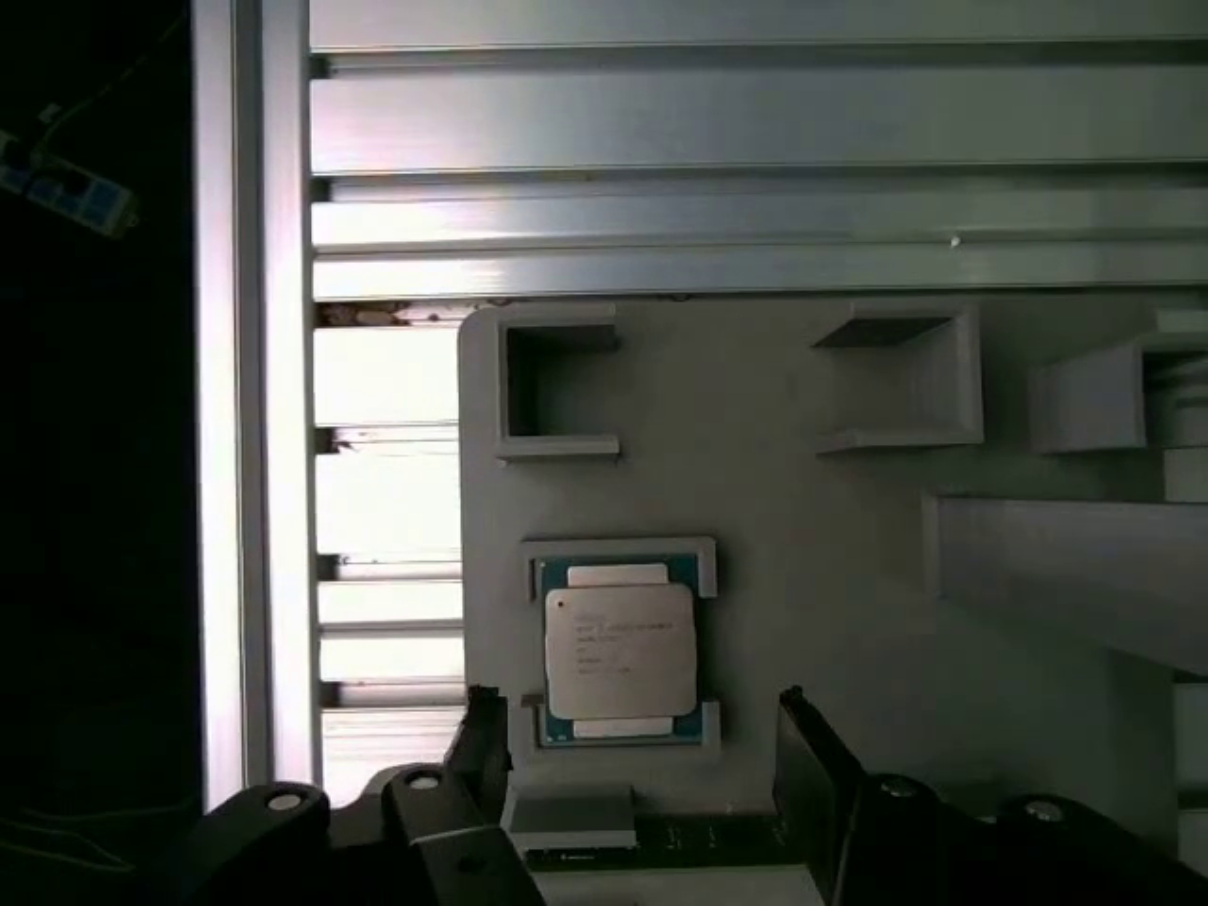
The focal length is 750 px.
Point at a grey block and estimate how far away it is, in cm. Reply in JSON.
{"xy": [912, 357], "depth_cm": 22.1}
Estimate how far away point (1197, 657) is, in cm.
12.8
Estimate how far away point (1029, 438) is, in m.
0.229
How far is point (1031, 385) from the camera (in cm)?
22.9
